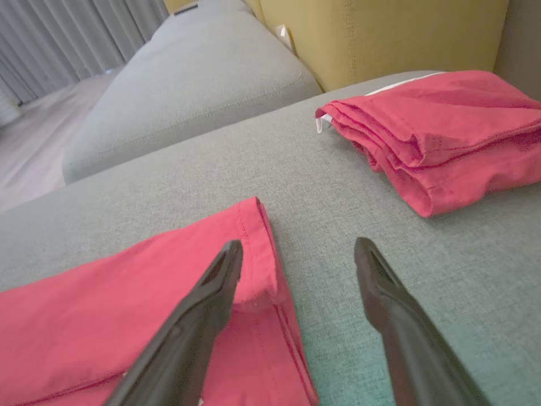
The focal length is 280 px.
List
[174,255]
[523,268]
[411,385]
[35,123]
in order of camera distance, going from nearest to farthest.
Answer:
[411,385] → [523,268] → [174,255] → [35,123]

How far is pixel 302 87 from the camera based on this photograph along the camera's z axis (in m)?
0.55

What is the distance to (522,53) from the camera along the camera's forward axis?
44.3 cm

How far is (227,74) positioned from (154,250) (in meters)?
0.49

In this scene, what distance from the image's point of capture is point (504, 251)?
0.14 metres

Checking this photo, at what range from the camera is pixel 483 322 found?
0.12m

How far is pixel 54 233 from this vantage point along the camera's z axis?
0.27 meters

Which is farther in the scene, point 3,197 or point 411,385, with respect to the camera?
point 3,197

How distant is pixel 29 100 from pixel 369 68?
168.58 inches

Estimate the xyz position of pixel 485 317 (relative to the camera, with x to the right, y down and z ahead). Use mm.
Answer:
(105, 56, 121)

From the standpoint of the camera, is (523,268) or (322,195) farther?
(322,195)

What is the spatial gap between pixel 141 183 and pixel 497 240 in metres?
0.31

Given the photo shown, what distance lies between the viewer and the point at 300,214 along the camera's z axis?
20.0 centimetres

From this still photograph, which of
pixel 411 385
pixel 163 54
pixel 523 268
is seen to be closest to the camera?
pixel 411 385

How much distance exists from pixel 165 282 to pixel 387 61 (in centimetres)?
47.5

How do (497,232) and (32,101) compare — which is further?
(32,101)

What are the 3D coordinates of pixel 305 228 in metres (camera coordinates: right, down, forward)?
(0.024, 0.018, 0.189)

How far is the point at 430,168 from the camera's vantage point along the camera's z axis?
0.16 meters

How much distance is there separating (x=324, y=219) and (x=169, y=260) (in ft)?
0.35

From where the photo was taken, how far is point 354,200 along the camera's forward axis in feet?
0.64

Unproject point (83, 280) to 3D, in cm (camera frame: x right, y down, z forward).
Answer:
(-12.6, 5.3, 19.2)

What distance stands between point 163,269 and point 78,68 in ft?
13.27

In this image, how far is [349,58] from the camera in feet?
1.55
